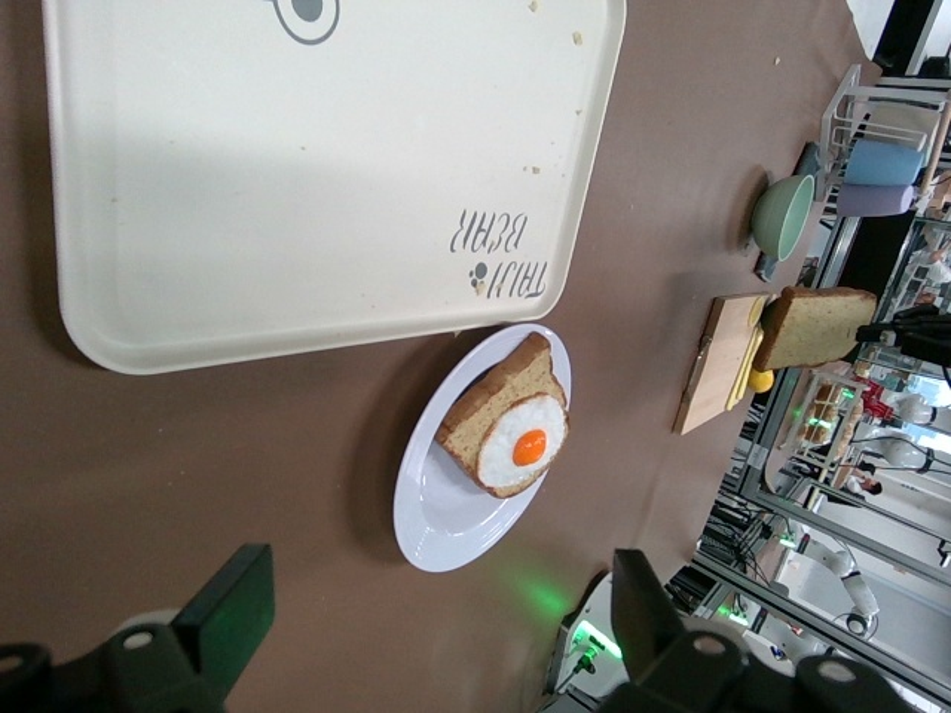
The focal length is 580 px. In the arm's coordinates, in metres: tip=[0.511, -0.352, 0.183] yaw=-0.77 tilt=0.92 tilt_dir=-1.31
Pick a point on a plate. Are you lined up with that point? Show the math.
Plate: pixel (448, 520)
Spot straight below the gripper: (162, 370)
Offset right in the picture ≈ 0.166 m
Offset up in the picture ≈ -0.212 m
Picture right, in the arm's axes = (cos(yaw), sin(yaw)) = (cos(-0.77), sin(-0.77)) = (0.718, -0.696)
Picture up, in the arm's axes = (-sin(yaw), cos(yaw)) = (0.696, 0.718)
Move = offset right * picture right + offset up * picture up = 0.166 * (0.718, -0.696) + (-0.212) * (0.696, 0.718) = (-0.028, -0.268) m
New position = tip + move = (0.511, -0.352) + (-0.028, -0.268) = (0.483, -0.620) m
Distance to move = sqrt((-0.028)^2 + (-0.268)^2) = 0.269 m
Lined up (within 0.02 m)? 0.269 >= 0.02, so no
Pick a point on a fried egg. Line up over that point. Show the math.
Fried egg: pixel (523, 441)
Spot straight below the gripper: (162, 370)
Offset right in the picture ≈ 0.232 m
Offset up in the picture ≈ -0.156 m
Picture right, in the arm's axes = (cos(yaw), sin(yaw)) = (cos(-0.77), sin(-0.77)) = (0.718, -0.696)
Picture up, in the arm's axes = (-sin(yaw), cos(yaw)) = (0.696, 0.718)
Move = offset right * picture right + offset up * picture up = 0.232 * (0.718, -0.696) + (-0.156) * (0.696, 0.718) = (0.058, -0.273) m
New position = tip + move = (0.511, -0.352) + (0.058, -0.273) = (0.569, -0.625) m
Distance to move = sqrt(0.058^2 + (-0.273)^2) = 0.279 m
Lined up to begin with (within 0.02 m)? 0.279 >= 0.02, so no
